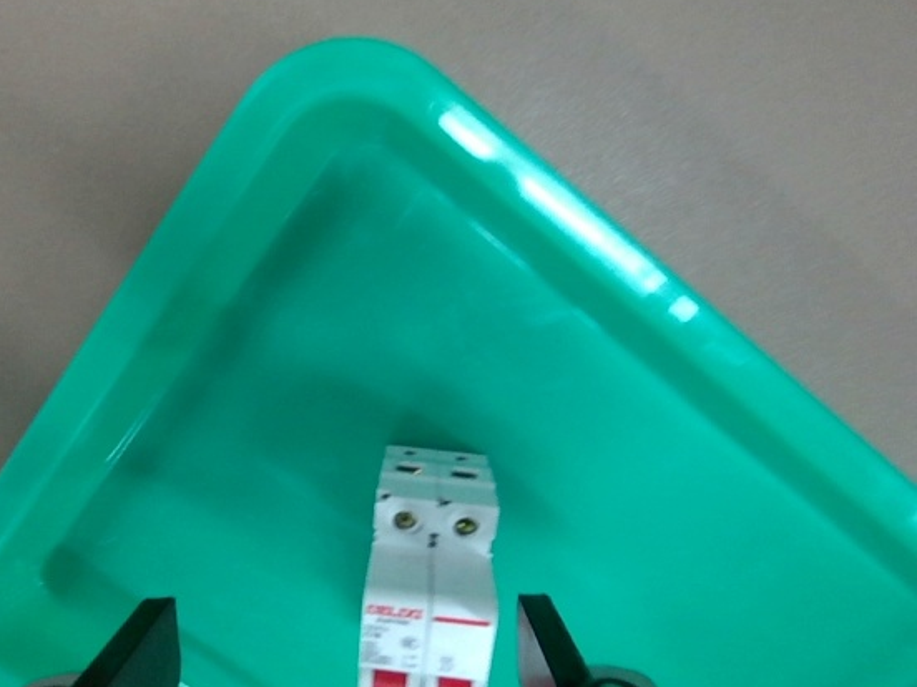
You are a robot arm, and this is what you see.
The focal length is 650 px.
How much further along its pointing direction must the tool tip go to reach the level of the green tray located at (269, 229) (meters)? ~0.053 meters.
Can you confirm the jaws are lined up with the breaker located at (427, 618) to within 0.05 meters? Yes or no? Yes.
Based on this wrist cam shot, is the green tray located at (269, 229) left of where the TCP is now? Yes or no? Yes.
